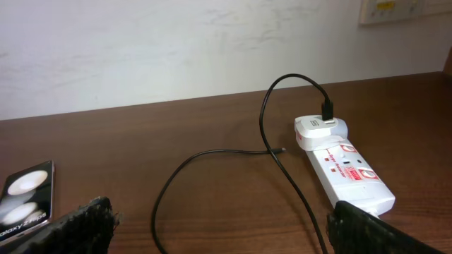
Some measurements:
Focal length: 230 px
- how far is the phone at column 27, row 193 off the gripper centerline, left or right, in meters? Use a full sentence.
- The lateral move that lines the hand up with the phone at column 27, row 193 is 0.312 m left.
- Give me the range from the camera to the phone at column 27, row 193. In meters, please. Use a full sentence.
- The camera's distance to the phone at column 27, row 193 comes out to 0.358 m.
